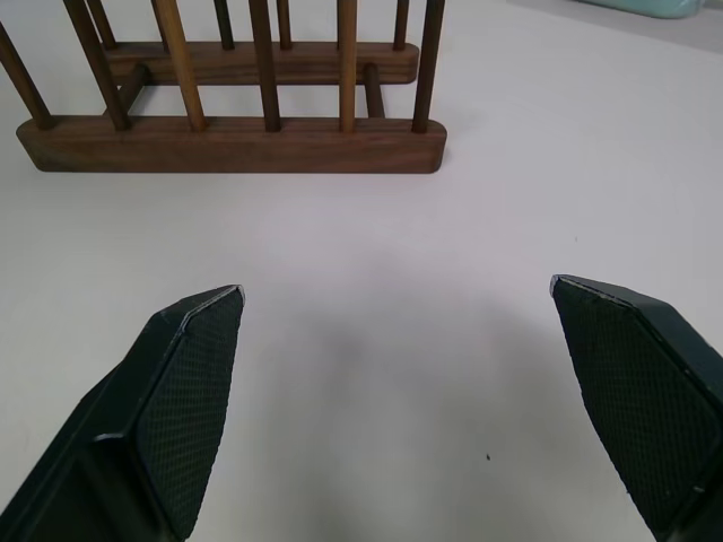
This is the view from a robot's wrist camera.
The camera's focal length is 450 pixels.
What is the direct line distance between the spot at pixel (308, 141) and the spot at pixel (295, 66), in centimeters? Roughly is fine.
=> 10 cm
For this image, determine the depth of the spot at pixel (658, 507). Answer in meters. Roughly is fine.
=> 0.07 m
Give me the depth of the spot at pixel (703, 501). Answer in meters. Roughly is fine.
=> 0.06 m
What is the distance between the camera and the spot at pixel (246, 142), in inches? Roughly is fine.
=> 8 in
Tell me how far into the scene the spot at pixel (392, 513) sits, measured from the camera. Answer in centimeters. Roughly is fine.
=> 12 cm
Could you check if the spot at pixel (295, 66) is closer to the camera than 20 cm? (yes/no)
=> no
